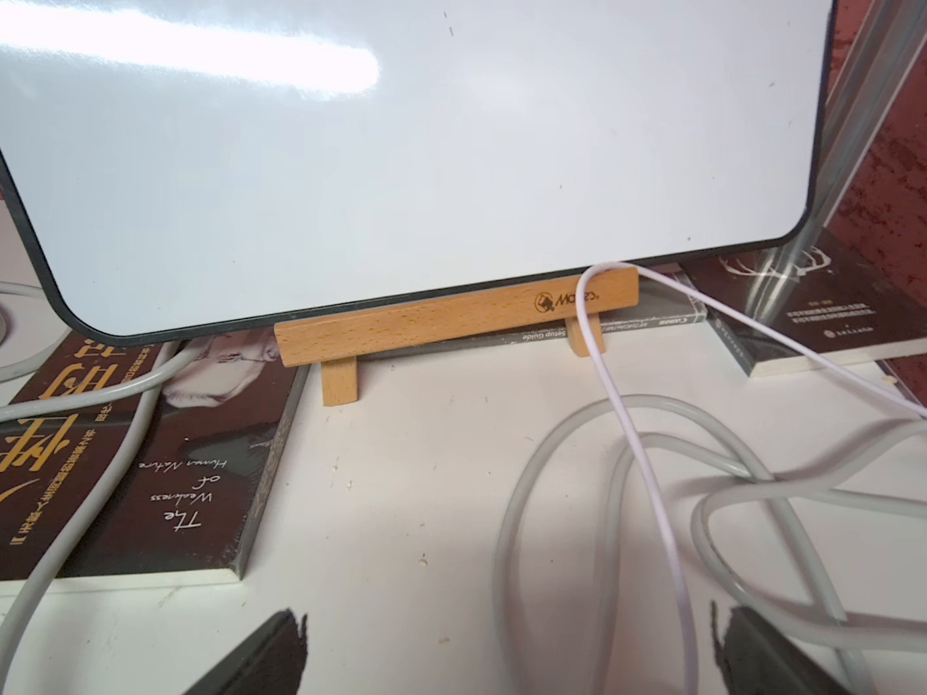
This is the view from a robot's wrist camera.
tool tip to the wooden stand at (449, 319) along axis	6 in
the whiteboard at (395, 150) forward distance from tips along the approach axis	7 in
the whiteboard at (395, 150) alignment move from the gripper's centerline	2 in left / 3 in up
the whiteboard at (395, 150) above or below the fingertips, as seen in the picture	above
